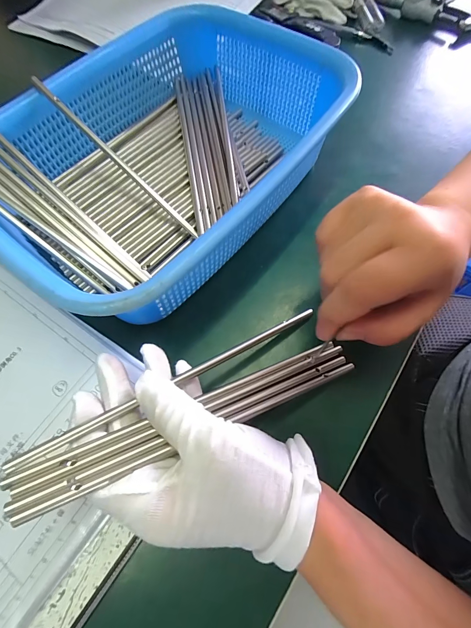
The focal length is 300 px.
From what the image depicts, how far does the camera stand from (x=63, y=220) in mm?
223

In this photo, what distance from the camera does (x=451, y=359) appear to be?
0.981 ft

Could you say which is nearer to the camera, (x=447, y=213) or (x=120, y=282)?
(x=447, y=213)

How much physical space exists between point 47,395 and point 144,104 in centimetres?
28.7

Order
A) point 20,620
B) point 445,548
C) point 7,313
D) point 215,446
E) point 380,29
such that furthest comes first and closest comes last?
point 380,29, point 445,548, point 7,313, point 20,620, point 215,446

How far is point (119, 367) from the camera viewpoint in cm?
17.6

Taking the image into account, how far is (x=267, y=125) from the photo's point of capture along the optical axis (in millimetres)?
316

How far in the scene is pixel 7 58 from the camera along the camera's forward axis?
0.58 metres

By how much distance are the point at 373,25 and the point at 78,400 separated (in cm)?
52.1

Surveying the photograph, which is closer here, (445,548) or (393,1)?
(445,548)

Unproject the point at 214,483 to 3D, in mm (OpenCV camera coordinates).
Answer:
(-9, 74, 131)

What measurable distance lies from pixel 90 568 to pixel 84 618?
21mm

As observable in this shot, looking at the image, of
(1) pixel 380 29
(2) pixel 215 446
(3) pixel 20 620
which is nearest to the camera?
(2) pixel 215 446

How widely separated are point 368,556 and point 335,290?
126 mm

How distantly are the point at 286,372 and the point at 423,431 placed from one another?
0.606 feet

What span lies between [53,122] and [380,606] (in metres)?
0.38

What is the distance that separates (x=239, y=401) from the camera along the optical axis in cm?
18.1

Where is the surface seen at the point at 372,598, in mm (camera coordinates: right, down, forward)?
(59, 123, 131)

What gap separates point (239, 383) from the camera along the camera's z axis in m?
0.19

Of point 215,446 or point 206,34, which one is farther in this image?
point 206,34

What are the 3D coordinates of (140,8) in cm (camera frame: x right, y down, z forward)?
(-13.8, -44.1, 43.6)

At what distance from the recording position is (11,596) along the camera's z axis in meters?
0.16

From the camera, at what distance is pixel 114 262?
8.96 inches
